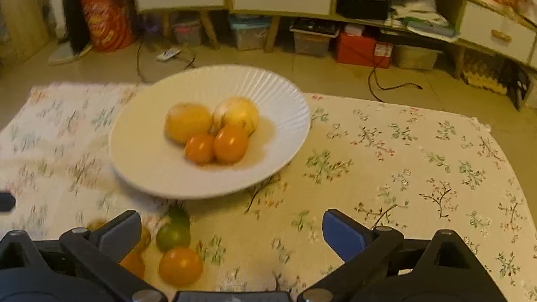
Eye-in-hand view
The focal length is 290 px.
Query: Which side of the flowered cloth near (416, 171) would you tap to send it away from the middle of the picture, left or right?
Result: Left
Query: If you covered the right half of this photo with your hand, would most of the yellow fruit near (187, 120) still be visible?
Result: Yes
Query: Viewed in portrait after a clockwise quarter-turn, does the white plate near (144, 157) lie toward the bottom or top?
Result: Top
